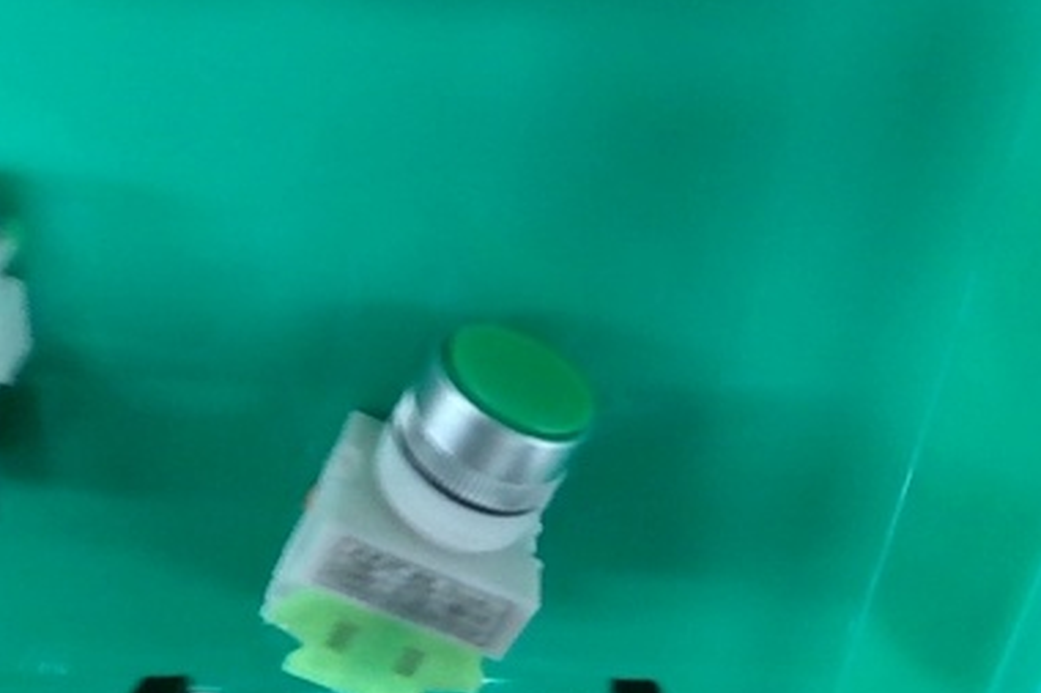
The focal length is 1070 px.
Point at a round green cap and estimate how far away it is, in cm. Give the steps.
Pixel: (516, 376)
Edge pixels: (449, 339), (590, 424)
Size in the image = √((590 − 449)² + (424 − 339)²) = 165 px
True size ≈ 2.4 cm
Distance from the camera = focal length × true size ÷ size in the image = 1070 × 2.4 ÷ 165 = 15.6 cm
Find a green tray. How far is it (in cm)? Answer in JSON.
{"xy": [825, 42], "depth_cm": 14.6}
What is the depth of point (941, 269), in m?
0.162
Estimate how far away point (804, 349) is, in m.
0.172
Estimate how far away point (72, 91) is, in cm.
15.5
